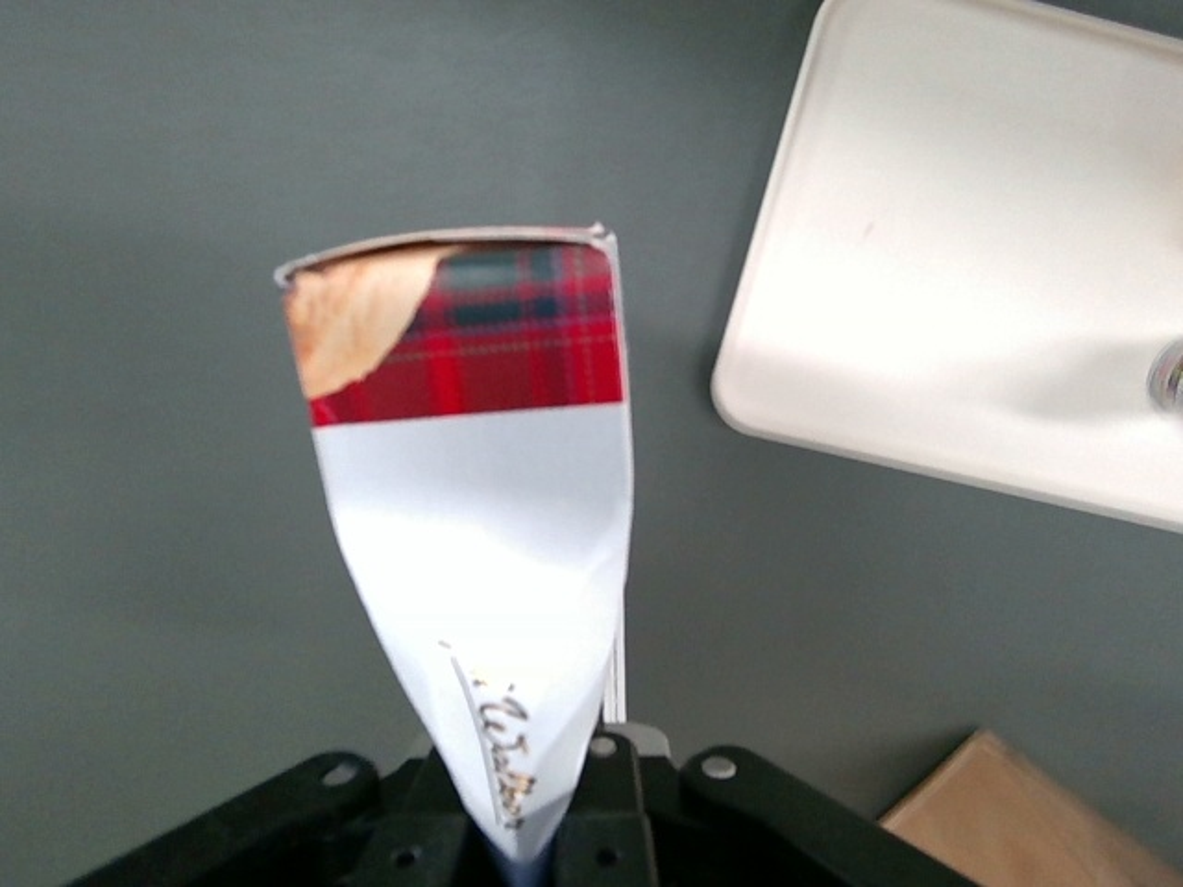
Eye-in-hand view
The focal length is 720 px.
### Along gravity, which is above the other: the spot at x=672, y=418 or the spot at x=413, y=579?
The spot at x=413, y=579.

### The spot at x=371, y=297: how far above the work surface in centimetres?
36.9 centimeters.

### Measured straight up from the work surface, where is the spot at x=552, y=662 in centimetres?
37.6 centimeters.

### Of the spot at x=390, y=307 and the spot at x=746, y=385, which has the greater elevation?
The spot at x=390, y=307.

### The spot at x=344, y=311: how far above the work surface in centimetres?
36.9 centimeters.

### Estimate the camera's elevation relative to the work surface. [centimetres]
45.3 centimeters.

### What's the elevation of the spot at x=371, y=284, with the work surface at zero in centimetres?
36.9 centimeters.

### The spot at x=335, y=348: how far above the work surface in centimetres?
37.0 centimeters.

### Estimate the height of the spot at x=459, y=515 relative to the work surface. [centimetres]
37.3 centimeters.

